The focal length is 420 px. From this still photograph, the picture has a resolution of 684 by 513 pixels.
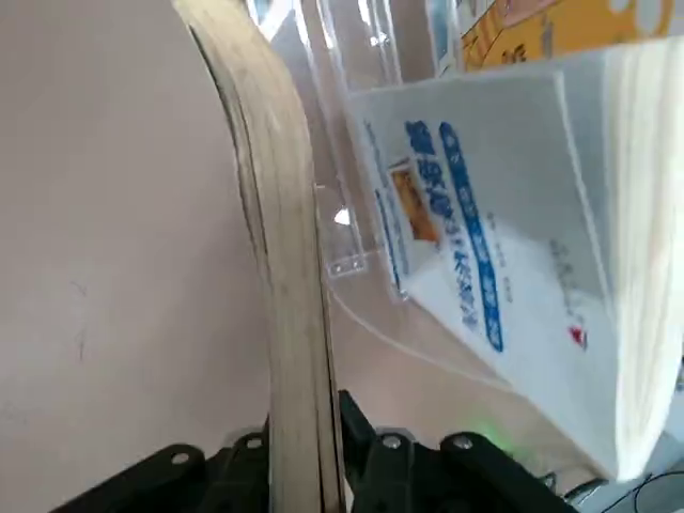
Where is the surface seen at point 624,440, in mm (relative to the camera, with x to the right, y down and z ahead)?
(115, 75, 168)

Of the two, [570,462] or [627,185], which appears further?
[570,462]

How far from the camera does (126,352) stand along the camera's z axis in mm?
475

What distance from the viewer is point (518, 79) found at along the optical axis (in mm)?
134

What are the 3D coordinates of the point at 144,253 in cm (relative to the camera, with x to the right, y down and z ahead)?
(-20.9, -0.5, 43.4)

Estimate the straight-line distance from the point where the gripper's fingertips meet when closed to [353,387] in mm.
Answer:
399

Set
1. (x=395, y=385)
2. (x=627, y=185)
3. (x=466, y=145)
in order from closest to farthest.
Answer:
(x=627, y=185)
(x=466, y=145)
(x=395, y=385)

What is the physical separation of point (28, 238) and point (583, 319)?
483mm

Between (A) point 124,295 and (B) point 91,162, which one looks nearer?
(B) point 91,162

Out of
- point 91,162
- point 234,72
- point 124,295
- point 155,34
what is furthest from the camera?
point 124,295

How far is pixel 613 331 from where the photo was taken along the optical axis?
0.145 meters

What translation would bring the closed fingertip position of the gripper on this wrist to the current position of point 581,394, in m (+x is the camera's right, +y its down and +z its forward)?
(0.112, 0.005, 0.022)

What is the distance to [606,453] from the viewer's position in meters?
0.178

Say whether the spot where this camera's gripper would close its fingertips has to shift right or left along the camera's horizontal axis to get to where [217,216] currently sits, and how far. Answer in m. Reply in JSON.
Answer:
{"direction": "left", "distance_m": 0.122}

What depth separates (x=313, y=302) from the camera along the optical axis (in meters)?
0.107

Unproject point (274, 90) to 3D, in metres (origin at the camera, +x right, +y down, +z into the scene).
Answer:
(-0.017, -0.042, 0.102)

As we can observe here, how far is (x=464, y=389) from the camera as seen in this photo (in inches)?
22.26

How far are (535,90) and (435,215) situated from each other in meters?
0.123

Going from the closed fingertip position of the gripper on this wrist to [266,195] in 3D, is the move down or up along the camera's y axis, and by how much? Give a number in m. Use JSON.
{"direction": "up", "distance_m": 0.070}

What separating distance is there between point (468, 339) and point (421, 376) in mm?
295

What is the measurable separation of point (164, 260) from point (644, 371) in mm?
419

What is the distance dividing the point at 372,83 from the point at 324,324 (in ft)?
1.125

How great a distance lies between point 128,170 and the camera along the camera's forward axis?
40.0 centimetres

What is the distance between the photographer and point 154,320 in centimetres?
46.4

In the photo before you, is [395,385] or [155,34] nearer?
[155,34]

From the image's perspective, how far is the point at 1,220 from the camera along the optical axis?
402mm

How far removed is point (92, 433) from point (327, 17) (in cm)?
54.7
